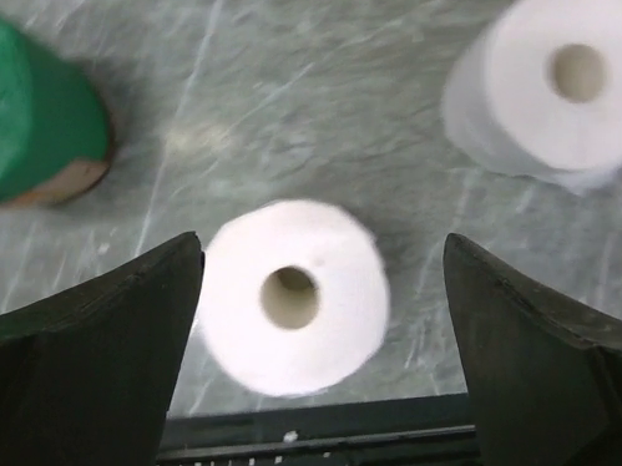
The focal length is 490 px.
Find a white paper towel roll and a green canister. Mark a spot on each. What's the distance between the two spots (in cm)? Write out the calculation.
White paper towel roll: pixel (294, 303), depth ≈ 29.4 cm
Green canister: pixel (20, 122), depth ≈ 26.3 cm
Difference across the image ≈ 18.0 cm
Depth difference = 29.4 - 26.3 = 3.1 cm
Total distance = √(difference across the image² + depth difference²) = √(18.0² + 3.1²) = 18.3 cm
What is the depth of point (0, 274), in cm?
37.1
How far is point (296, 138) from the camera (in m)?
0.38
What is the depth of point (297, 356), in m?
0.28
